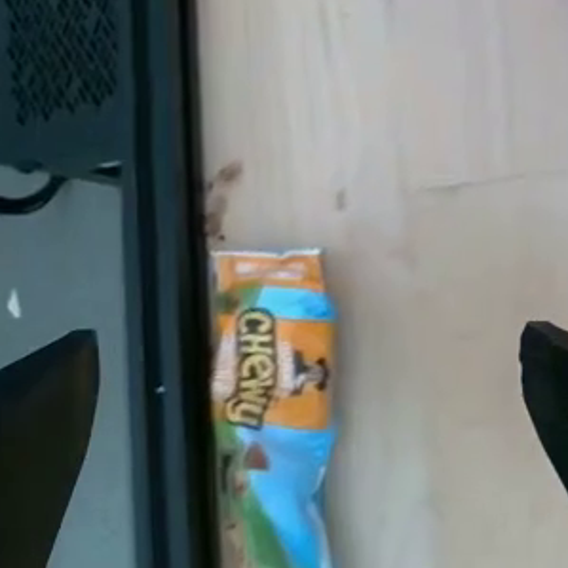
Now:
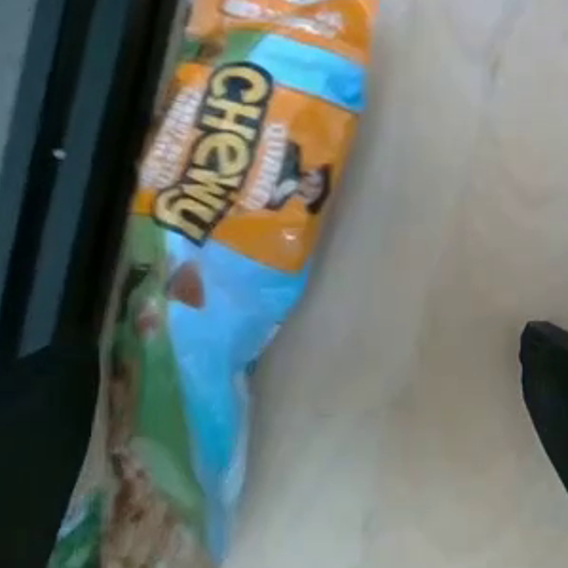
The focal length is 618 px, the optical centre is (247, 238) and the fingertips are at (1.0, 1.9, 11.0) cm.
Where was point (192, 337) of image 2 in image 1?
[268, 489]
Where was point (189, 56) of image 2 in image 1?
[221, 309]
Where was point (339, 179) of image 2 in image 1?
[333, 365]
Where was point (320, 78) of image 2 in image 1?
[299, 308]
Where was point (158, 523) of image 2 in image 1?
out of view
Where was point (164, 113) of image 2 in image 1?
[216, 349]
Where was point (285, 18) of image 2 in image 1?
[271, 271]
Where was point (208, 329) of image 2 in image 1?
[277, 482]
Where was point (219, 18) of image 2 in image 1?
[233, 277]
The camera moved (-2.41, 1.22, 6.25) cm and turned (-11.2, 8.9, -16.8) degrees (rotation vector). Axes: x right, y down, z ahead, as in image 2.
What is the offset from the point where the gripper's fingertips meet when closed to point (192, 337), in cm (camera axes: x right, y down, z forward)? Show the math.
Same point in image 1: (268, 489)
Lens distortion: small
With the camera's turn undone = (268, 489) rotated by (11.2, -8.9, 16.8) degrees = (121, 343)
Parallax in x = 121 - 192 = -71 px
Pixels from centre = 121 - 247 = -126 px
Depth = (focal length × move right - pixels from centre × move ahead) / parallax = (618 × (-2.41) - (-126) × 6.25) / (-71) = (-1489.38 - (-787.5)) / (-71) = -701.88 / (-71) = 9.9 cm
Right of the camera = (x - centre x) × depth / focal length = (192 - 247) × 9.9 / 618 = -0.9 cm
Down from the camera = (y - centre y) × depth / focal length = (337 - 238) × 9.9 / 618 = 1.6 cm
Offset = (right, down, depth) - fingertips = (-0.9, 1.6, 9.9) - (1.0, 1.9, 11.0) = (-1.9, -0.3, -1.1) cm
Between the fingers? yes
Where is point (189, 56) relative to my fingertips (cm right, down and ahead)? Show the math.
Same point in image 1: (221, 309)
Lens distortion: small
With the camera's turn undone = (221, 309) rotated by (11.2, -8.9, 16.8) degrees = (123, 164)
Parallax in y = 164 - 56 = 108 px
Pixels from centre = 164 - 238 = -74 px
Depth = (focal length × move down - pixels from centre × move ahead) / parallax = (618 × 1.22 - (-74) × 6.25) / 108 = (753.96 - (-462.5)) / 108 = 1216.46 / 108 = 11.3 cm
Right of the camera = (x - centre x) × depth / focal length = (189 - 247) × 11.3 / 618 = -1.1 cm
Down from the camera = (y - centre y) × depth / focal length = (56 - 238) × 11.3 / 618 = -3.3 cm
Offset = (right, down, depth) - fingertips = (-1.1, -3.3, 11.3) - (1.0, 1.9, 11.0) = (-2.1, -5.2, 0.3) cm
Between the fingers? no
